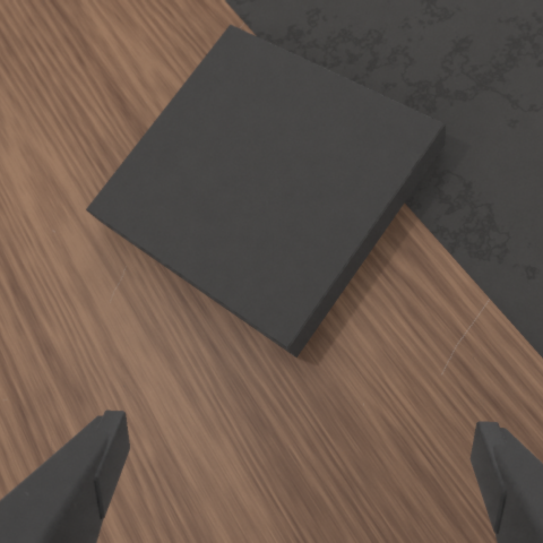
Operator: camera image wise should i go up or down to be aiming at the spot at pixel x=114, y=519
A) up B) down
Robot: B
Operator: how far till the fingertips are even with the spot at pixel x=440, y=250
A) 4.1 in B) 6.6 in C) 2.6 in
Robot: B
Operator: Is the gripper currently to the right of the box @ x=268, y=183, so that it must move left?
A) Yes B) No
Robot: A
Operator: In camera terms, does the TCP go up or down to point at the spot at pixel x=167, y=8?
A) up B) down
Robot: A
